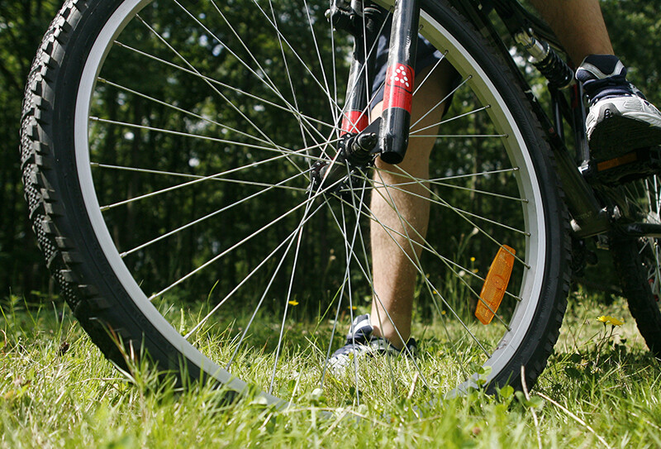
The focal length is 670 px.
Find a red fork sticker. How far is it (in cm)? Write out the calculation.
Location: (398, 87)
Edges: (397, 107), (401, 64)
Apparent size = √((401 − 397)² + (107 − 64)²) = 43 px
Actual size ≈ 5.2 cm
Depth = focal length × actual size / apparent size = 670 × 5.2 / 43 = 81.0 cm
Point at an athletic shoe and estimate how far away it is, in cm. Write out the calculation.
Location: (365, 345)
Edges: (330, 355), (413, 338)
Apparent size = √((413 − 330)² + (355 − 338)²) = 85 px
Actual size ≈ 12.2 cm
Depth = focal length × actual size / apparent size = 670 × 12.2 / 85 = 96.2 cm
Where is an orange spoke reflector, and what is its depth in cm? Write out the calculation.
Location: (495, 284)
Edges: (482, 322), (509, 246)
Apparent size = √((509 − 482)² + (322 − 246)²) = 81 px
Actual size ≈ 11.0 cm
Depth = focal length × actual size / apparent size = 670 × 11.0 / 81 = 91.0 cm
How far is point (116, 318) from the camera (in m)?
0.65
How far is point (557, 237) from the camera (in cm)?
89.6
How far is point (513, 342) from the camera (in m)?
0.85
